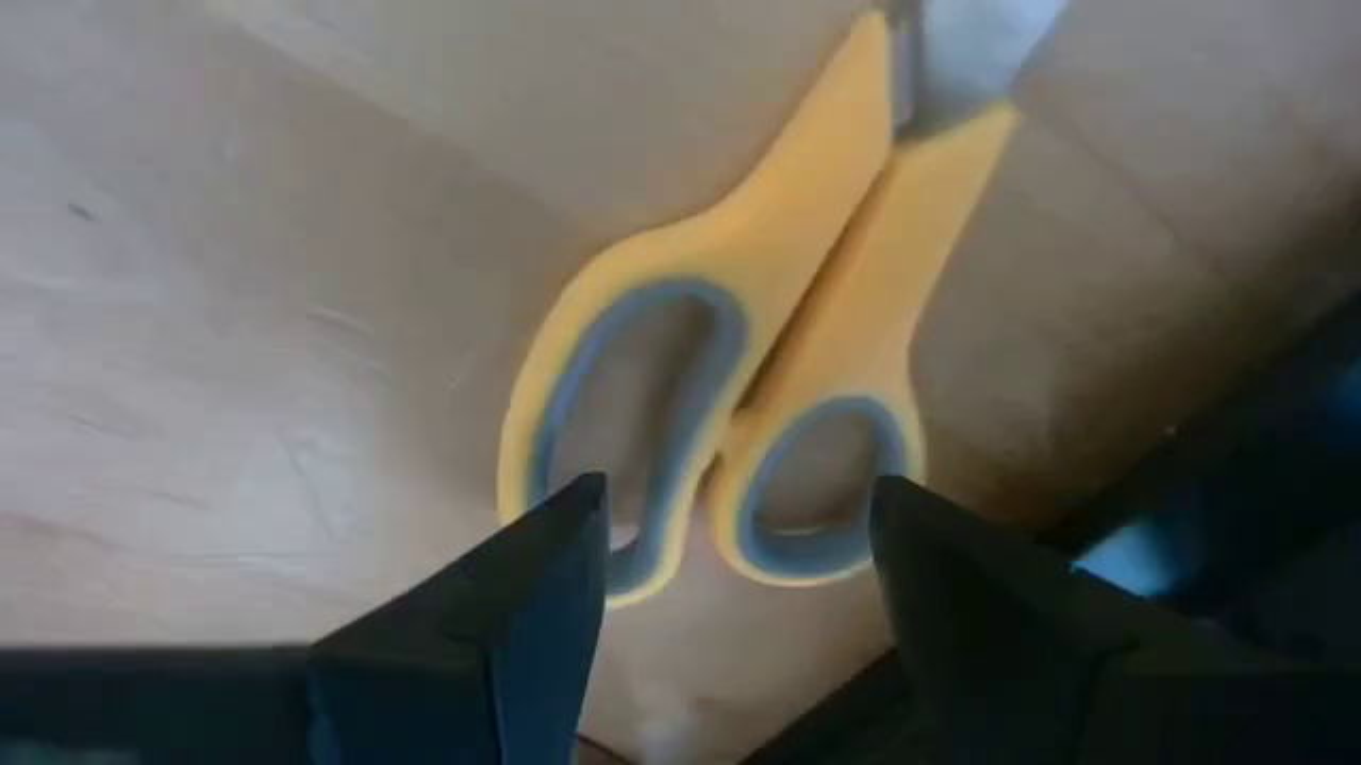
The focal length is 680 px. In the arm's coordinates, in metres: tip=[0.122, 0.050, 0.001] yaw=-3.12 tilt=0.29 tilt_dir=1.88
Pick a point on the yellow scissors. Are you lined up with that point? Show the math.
Yellow scissors: pixel (811, 258)
Spot straight below the gripper: (745, 494)
Gap right in the picture ≈ 0.008 m
Gap up in the picture ≈ 0.040 m
Picture right, in the arm's axes = (cos(yaw), sin(yaw)) = (cos(-3.12), sin(-3.12)) = (-1.000, -0.022)
Picture up, in the arm's axes = (-sin(yaw), cos(yaw)) = (0.022, -1.000)
Move = gap right × picture right + gap up × picture up = 0.008 × (-1.000, -0.022) + 0.040 × (0.022, -1.000) = (-0.007, -0.040) m
New position = tip + move = (0.122, 0.050) + (-0.007, -0.040) = (0.115, 0.010) m
Distance to move = √((-0.007)² + (-0.040)²) = 0.041 m
Lined up (within 0.02 m)? 0.041 ≥ 0.02, so no
